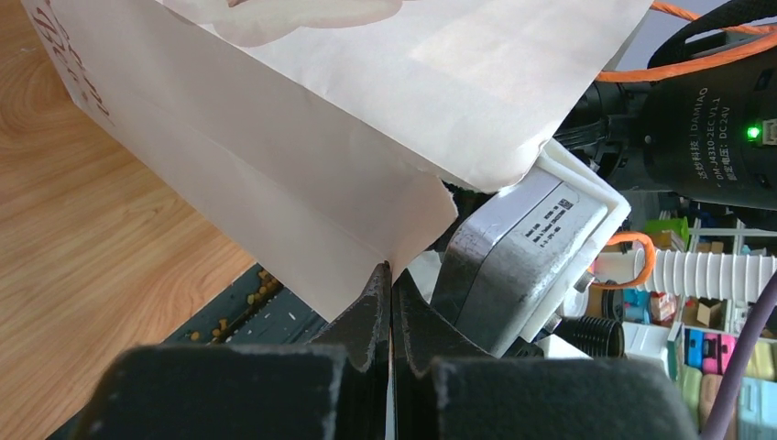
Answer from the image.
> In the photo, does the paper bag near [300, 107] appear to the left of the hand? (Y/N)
Y
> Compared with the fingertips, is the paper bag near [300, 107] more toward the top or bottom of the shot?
top
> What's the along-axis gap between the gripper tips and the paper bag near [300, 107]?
3 cm
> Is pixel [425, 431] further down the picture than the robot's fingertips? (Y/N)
Y
